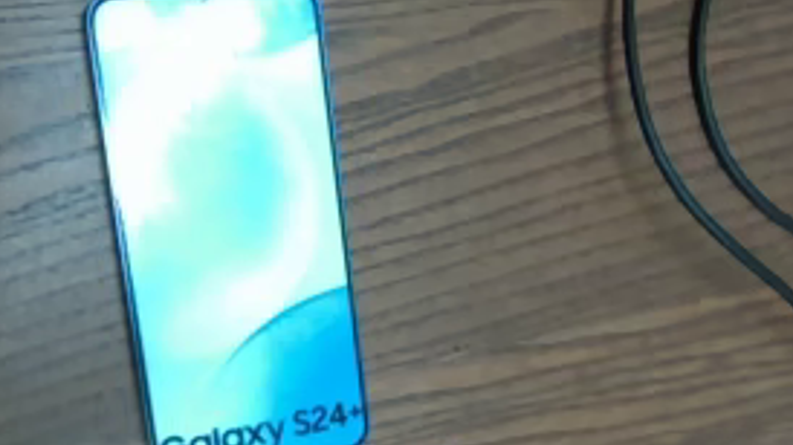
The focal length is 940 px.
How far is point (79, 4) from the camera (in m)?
0.291
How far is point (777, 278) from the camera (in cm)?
37.8
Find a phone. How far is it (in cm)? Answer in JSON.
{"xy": [209, 65], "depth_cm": 29.7}
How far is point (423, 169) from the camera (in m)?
0.333
